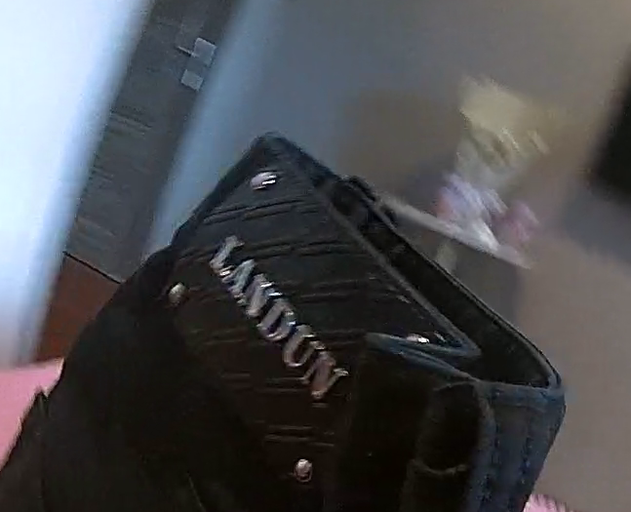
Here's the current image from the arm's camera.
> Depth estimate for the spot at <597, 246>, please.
2.1 m
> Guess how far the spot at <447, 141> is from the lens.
2.4 m
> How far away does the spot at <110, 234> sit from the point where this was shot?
3.2 m
